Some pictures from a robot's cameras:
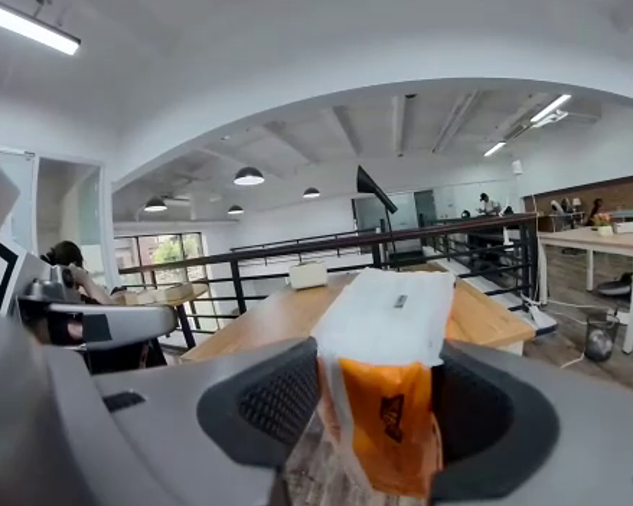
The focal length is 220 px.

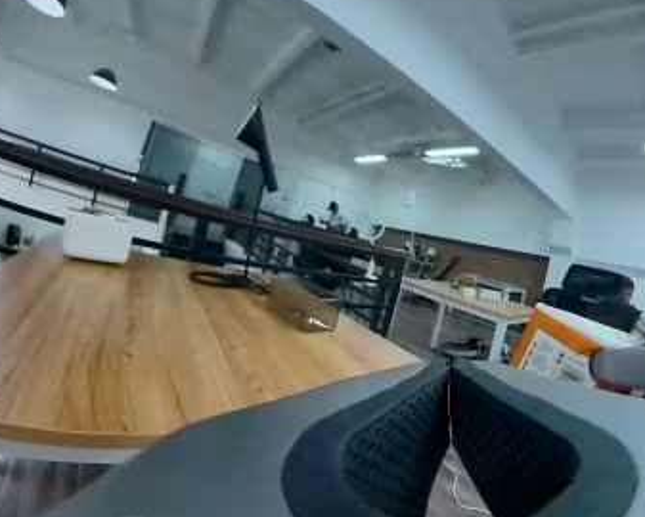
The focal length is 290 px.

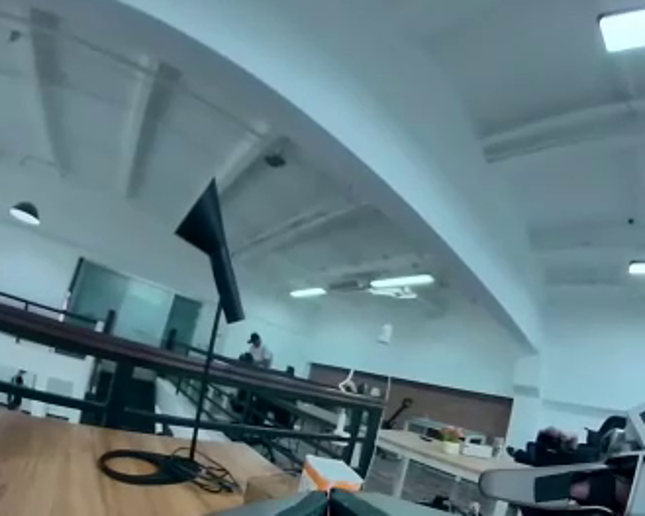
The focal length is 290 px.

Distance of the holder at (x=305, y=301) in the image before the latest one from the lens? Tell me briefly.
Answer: Depth: 87 cm.
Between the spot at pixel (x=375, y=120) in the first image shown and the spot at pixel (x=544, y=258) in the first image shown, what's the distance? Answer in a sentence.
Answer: That's roughly 485 cm.
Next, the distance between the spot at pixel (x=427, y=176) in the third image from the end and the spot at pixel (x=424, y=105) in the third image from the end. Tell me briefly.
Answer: Close to 269 cm.
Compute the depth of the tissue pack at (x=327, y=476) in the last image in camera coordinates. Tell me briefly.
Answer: Depth: 33 cm.
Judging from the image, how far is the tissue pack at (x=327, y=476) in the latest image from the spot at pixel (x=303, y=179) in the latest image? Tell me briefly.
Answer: About 421 cm apart.
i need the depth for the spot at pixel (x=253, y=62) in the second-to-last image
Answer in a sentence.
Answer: It's roughly 527 cm from the lens.
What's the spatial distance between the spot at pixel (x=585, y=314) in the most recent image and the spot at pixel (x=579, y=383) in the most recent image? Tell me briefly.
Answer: approx 102 cm
